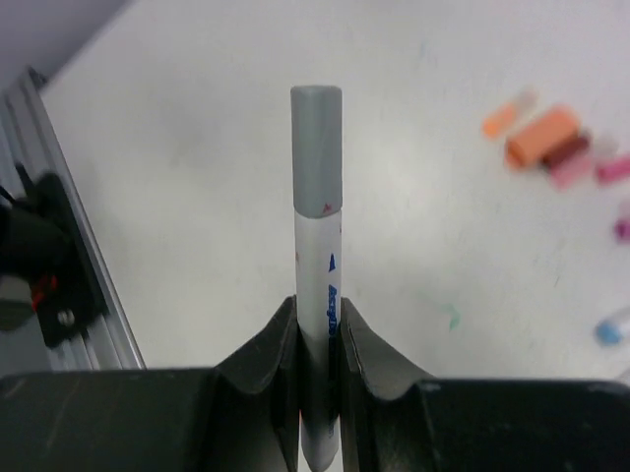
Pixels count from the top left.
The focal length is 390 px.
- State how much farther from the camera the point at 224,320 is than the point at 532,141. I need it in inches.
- The point at 224,320 sits deeper in the scene than the point at 532,141, by 2.4 inches.
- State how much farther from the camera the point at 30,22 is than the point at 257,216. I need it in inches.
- The point at 30,22 sits deeper in the scene than the point at 257,216, by 5.3 inches.
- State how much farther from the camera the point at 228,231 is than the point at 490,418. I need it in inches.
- The point at 228,231 sits deeper in the scene than the point at 490,418, by 12.6 inches.
